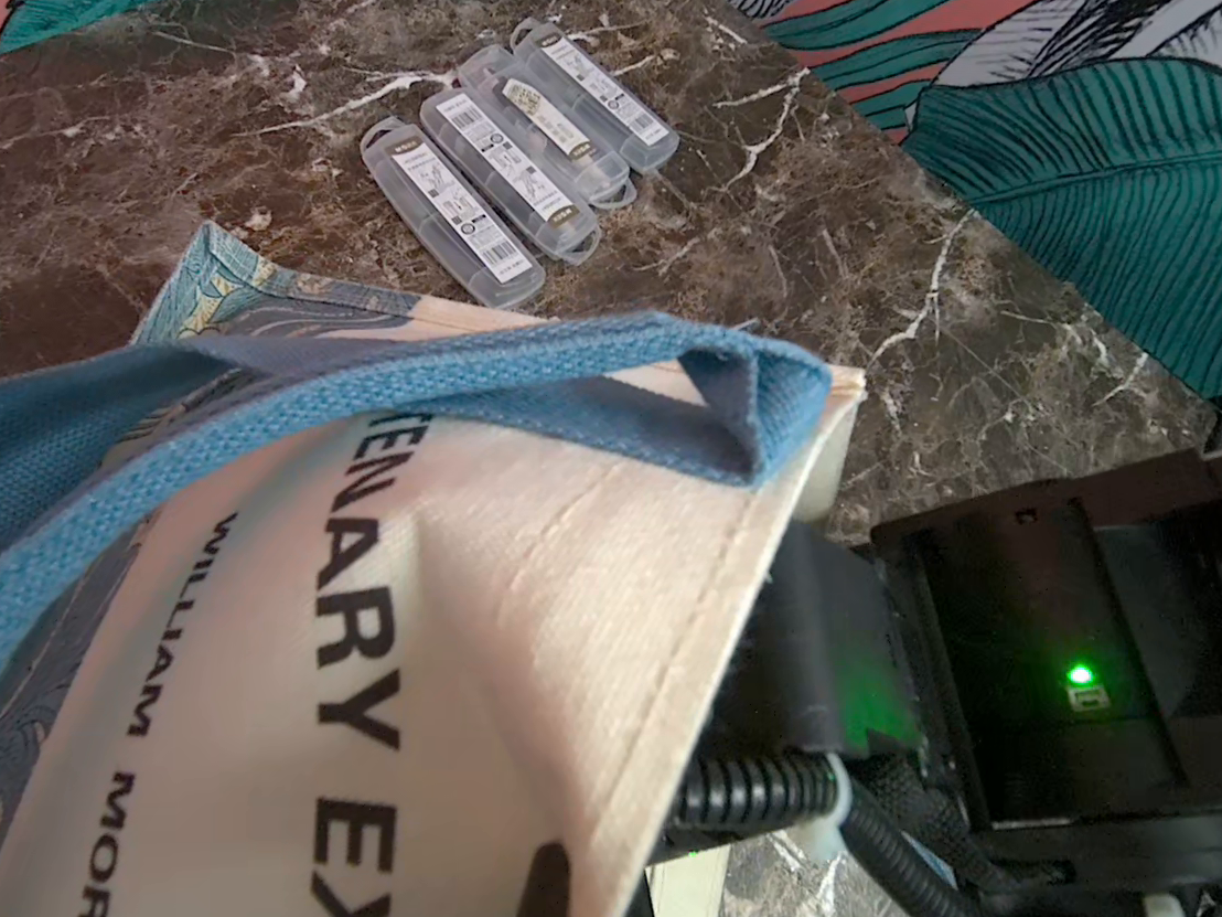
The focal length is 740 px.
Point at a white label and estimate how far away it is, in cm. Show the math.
Position in the image: (418, 160)
Opposite edges: (408, 149), (517, 275)
Span in the image = √((517 - 408)² + (275 - 149)²) = 167 px
Real span ≈ 9.7 cm
Distance from the camera = focal length × real span / span in the image = 740 × 9.7 / 167 = 43.0 cm
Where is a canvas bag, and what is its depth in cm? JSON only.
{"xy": [558, 546], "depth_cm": 10.4}
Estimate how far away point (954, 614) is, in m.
0.16
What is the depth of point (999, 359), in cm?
54.0
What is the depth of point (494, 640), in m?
0.10
